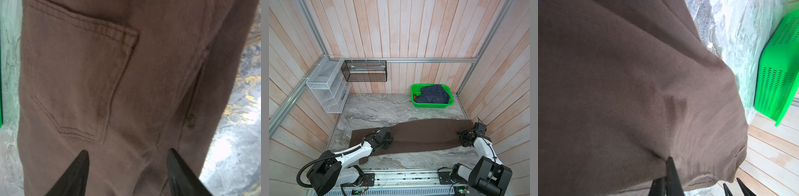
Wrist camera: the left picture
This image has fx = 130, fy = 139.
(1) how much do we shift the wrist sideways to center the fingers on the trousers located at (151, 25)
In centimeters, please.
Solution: 1.6 cm to the right
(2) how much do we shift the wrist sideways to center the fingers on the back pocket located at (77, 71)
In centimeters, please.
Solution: 4.1 cm to the left
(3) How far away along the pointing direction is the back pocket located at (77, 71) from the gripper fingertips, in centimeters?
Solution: approximately 4.5 cm
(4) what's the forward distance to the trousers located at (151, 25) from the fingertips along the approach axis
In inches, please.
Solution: approximately 1.0 in
